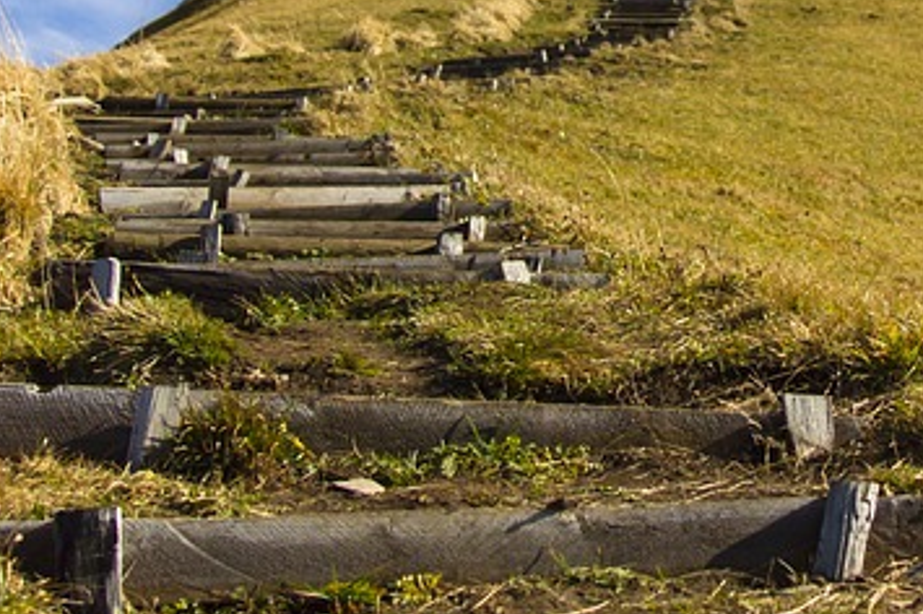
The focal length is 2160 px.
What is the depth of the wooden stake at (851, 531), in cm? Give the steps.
Edges: (856, 480), (836, 583)
Physical size ≈ 28.5 cm
Size in the image = √((856 − 836)² + (583 − 480)²) = 105 px
Depth = focal length × physical size / size in the image = 2160 × 28.5 / 105 = 586.3 cm
